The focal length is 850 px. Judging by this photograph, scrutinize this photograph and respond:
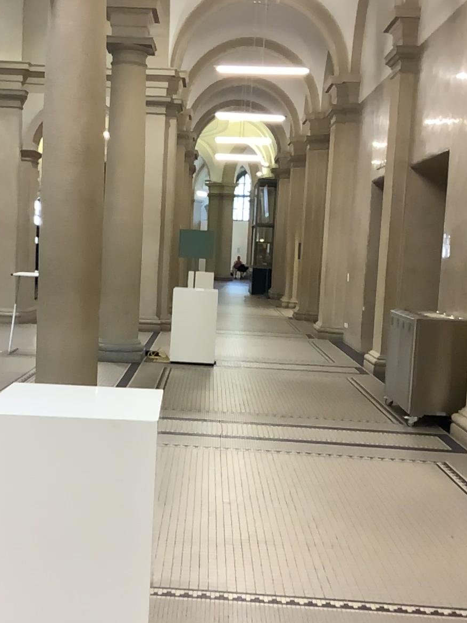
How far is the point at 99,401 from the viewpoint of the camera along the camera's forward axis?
287 cm

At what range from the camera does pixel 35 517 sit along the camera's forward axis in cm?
278

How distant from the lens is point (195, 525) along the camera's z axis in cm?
472

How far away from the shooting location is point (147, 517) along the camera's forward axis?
2.80 m
